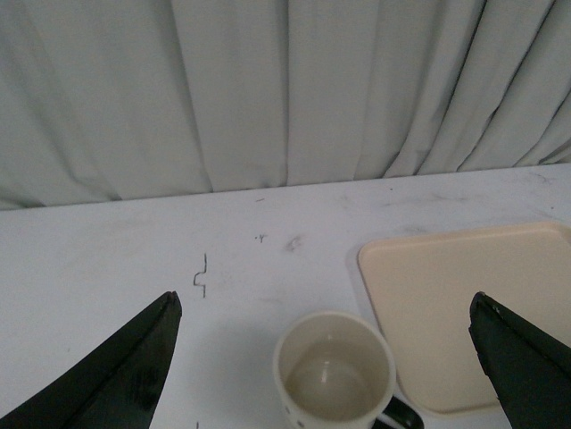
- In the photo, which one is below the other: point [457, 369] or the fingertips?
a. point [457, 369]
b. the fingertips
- a. point [457, 369]
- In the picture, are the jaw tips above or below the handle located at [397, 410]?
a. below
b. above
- b. above
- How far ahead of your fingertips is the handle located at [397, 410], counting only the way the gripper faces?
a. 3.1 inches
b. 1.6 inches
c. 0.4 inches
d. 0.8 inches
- a. 3.1 inches
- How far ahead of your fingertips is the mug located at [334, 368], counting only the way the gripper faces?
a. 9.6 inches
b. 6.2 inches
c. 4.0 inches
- b. 6.2 inches
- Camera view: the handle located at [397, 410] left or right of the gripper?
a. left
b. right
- b. right
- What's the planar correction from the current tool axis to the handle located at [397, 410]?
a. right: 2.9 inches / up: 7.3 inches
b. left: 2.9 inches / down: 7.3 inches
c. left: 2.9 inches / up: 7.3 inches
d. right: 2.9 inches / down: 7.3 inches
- d. right: 2.9 inches / down: 7.3 inches
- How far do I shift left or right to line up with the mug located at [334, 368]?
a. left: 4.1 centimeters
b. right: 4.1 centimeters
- b. right: 4.1 centimeters
